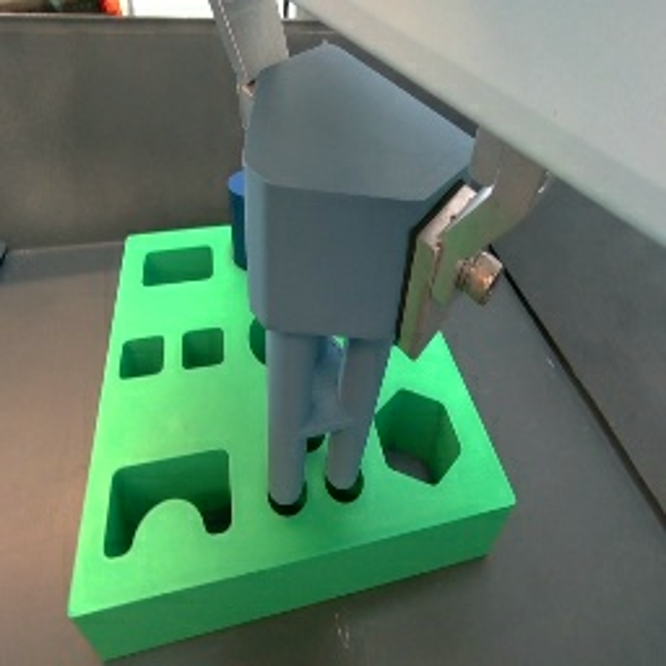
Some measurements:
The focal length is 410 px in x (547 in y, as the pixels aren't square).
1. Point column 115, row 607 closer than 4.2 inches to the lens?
No.
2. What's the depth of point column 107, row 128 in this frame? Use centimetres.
About 37.3 centimetres.
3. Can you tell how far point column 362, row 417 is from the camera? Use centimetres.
About 18.0 centimetres.
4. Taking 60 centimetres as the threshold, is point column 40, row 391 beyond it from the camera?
No.
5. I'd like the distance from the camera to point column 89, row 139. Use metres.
The depth is 0.373 metres.
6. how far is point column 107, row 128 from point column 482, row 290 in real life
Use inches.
Estimated: 15.1 inches.
